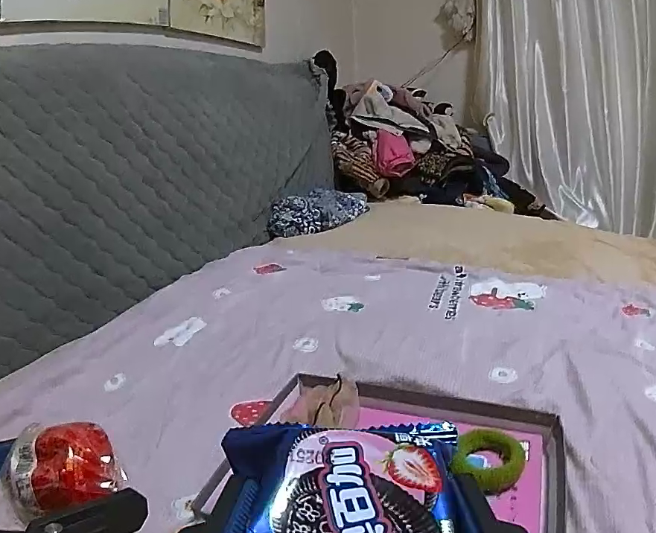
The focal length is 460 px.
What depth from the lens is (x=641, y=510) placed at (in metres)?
0.302

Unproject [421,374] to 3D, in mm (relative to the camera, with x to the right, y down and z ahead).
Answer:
(114, 131, 541)

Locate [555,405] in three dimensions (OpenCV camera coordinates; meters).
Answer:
(0.262, 0.150, 0.461)

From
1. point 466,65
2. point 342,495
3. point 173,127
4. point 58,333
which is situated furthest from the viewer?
point 466,65

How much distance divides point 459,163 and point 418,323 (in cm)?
138.9

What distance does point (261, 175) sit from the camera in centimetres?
136.7

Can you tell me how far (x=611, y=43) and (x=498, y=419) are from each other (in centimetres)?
247.1

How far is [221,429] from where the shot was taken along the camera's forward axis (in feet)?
1.547

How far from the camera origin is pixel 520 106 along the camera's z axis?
7.366 ft

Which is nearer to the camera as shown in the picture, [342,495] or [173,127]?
[342,495]

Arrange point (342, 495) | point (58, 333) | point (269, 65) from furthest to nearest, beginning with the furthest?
point (269, 65) → point (58, 333) → point (342, 495)

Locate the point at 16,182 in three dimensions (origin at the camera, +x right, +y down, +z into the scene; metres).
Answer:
(-0.540, -0.178, 0.662)

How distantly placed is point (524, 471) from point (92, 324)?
773 millimetres

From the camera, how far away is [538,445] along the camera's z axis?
0.408 metres

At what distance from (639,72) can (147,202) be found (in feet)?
8.170

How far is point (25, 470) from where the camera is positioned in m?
0.151

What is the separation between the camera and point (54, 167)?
738 mm

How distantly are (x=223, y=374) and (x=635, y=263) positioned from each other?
1.079 metres

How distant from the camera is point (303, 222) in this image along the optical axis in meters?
1.340

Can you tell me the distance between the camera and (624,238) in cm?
129.0

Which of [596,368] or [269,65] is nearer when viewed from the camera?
[596,368]

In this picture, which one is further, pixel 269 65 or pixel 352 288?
pixel 269 65

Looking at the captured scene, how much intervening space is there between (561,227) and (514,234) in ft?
0.851
